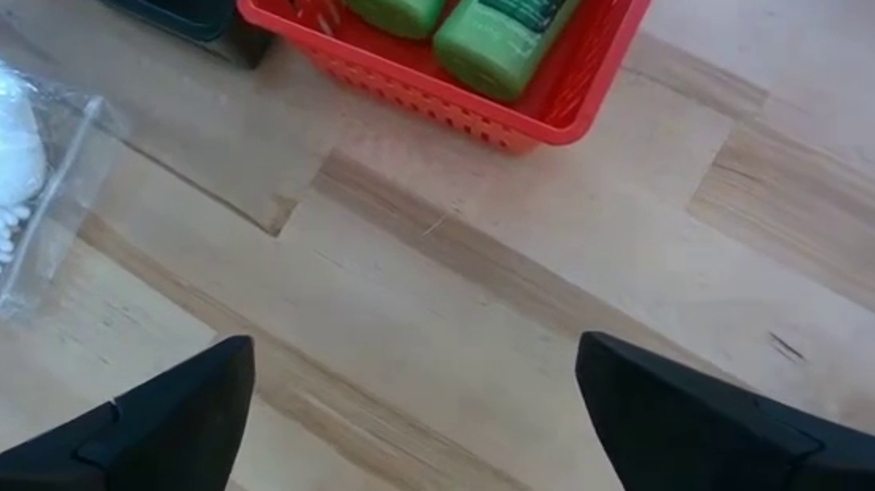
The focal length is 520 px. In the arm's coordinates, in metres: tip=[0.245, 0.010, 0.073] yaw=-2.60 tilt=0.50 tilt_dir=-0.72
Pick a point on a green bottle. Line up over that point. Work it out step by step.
Green bottle: at (500, 30)
Going straight down, the gripper lands at: (445, 352)
Error right in the image ≈ 0.022 m
Error up in the image ≈ 0.110 m
Image right, in the arm's axes = (cos(yaw), sin(yaw)) = (cos(-2.60), sin(-2.60)) = (-0.857, -0.516)
Image up, in the arm's axes = (-sin(yaw), cos(yaw)) = (0.516, -0.857)
Move = error right × image right + error up × image up = 0.022 × (-0.857, -0.516) + 0.110 × (0.516, -0.857) = (0.038, -0.106) m
New position = tip + move = (0.245, 0.010) + (0.038, -0.106) = (0.283, -0.096) m
Distance to move = √(0.038² + (-0.106)²) = 0.113 m
Lined up before the move (within 0.02 m)? 0.113 ≥ 0.02, so no
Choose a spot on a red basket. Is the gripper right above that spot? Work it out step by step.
Red basket: at (387, 64)
Going straight down, the gripper lands at: (445, 352)
Error right in the image ≈ -0.014 m
Error up in the image ≈ 0.084 m
Image right, in the arm's axes = (cos(yaw), sin(yaw)) = (cos(-2.60), sin(-2.60)) = (-0.857, -0.516)
Image up, in the arm's axes = (-sin(yaw), cos(yaw)) = (0.516, -0.857)
Move = error right × image right + error up × image up = -0.014 × (-0.857, -0.516) + 0.084 × (0.516, -0.857) = (0.055, -0.065) m
New position = tip + move = (0.245, 0.010) + (0.055, -0.065) = (0.300, -0.055) m
Distance to move = √(0.055² + (-0.065)²) = 0.085 m
Lined up (within 0.02 m)? 0.085 ≥ 0.02, so no
